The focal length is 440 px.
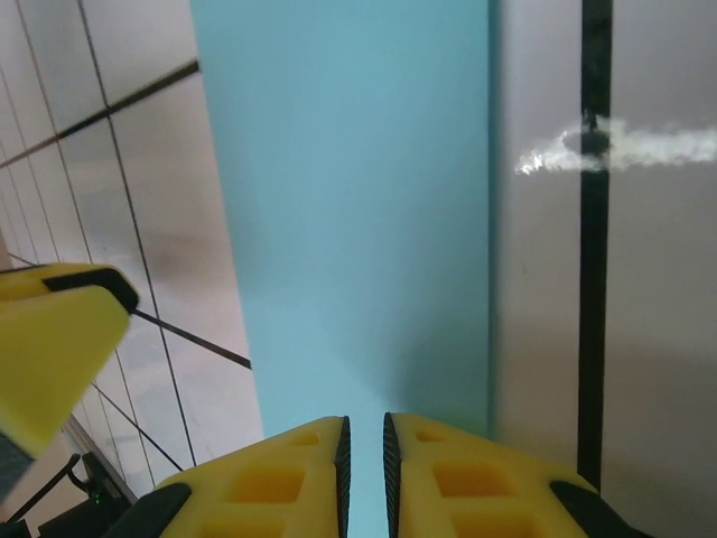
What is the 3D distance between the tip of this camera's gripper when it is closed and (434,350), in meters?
0.023

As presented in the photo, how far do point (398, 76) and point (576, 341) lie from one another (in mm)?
57

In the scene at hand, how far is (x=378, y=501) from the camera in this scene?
125mm

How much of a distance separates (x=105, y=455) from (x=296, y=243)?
0.454m

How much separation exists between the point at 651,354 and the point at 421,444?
3.8 cm

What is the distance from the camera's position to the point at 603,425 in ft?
0.242

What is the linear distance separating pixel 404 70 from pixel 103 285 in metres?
0.114

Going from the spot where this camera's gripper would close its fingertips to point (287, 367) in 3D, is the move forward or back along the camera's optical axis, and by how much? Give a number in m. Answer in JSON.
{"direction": "forward", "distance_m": 0.049}

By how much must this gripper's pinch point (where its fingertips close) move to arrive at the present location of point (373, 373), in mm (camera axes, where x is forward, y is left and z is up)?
(19, -2, 9)

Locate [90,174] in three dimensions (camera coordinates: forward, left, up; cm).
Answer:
(23.5, 14.4, 5.3)

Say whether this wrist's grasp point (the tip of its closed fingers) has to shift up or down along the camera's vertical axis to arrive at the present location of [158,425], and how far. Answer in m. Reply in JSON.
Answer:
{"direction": "down", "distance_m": 0.060}

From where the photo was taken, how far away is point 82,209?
0.873 ft

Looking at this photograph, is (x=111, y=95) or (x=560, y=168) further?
(x=111, y=95)

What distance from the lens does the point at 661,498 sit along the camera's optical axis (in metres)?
0.070

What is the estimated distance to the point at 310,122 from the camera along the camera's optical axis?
0.104 meters

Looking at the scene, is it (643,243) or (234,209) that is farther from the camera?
(234,209)

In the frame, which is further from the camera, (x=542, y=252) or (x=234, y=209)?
(x=234, y=209)

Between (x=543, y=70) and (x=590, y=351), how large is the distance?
0.045 meters

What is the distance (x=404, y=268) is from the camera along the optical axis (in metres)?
0.095

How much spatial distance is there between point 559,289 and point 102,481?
1.783ft

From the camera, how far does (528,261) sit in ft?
0.248

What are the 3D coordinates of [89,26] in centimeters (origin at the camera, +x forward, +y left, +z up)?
(18.4, 11.3, 10.4)

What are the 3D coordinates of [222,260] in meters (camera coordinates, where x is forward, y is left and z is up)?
(0.154, 0.047, 0.005)

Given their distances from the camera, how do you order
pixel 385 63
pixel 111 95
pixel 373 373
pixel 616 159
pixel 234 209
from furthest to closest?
1. pixel 111 95
2. pixel 234 209
3. pixel 373 373
4. pixel 385 63
5. pixel 616 159

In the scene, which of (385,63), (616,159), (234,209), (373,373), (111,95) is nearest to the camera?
(616,159)

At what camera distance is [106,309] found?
0.393 ft

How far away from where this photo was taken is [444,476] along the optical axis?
7.0 centimetres
